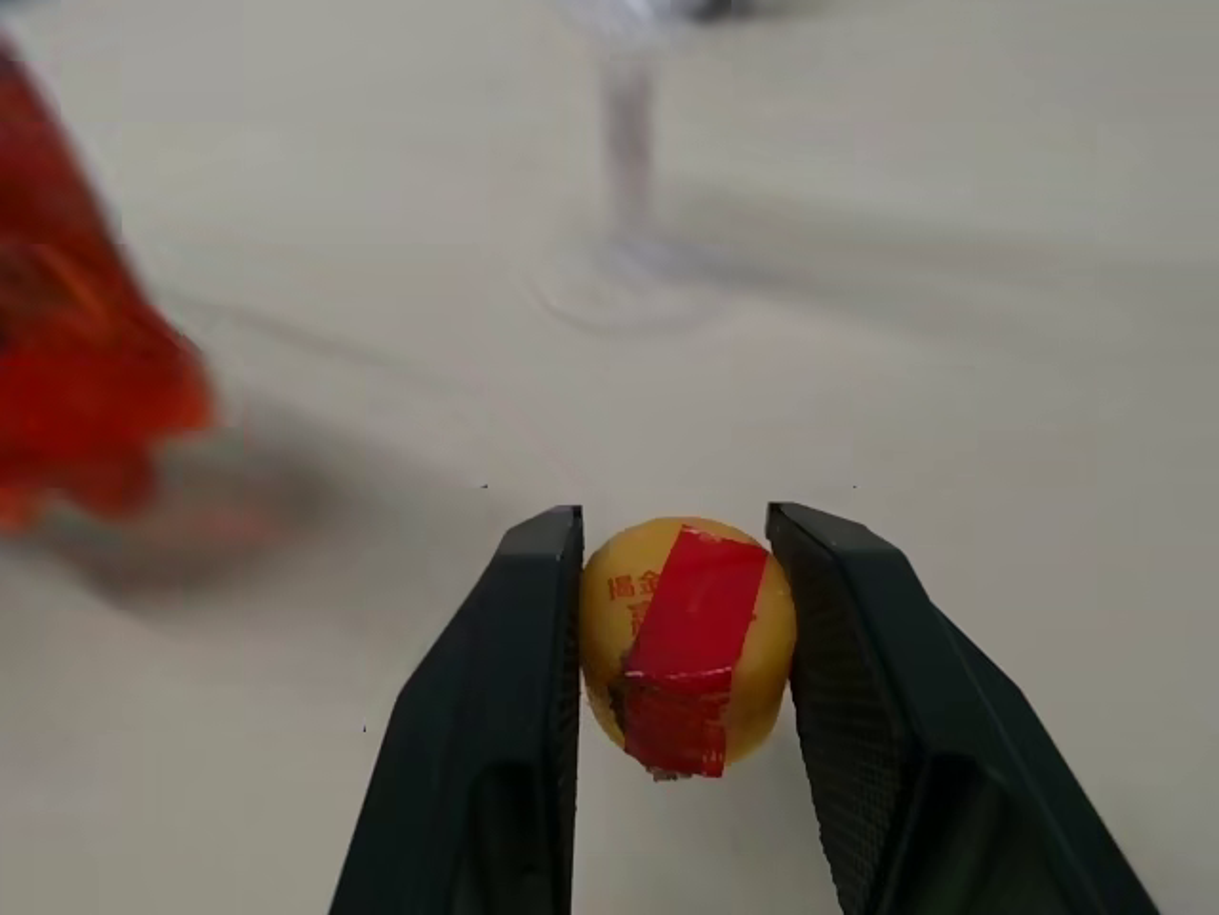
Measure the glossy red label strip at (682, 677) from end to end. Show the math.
True size ≈ 2.7 cm
Endpoints: (663, 770), (711, 537)
Size in pixels = √((711 − 663)² + (770 − 537)²) = 238 px
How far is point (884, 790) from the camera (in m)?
0.063
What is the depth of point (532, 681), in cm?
6.4
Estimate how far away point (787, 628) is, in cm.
8.1
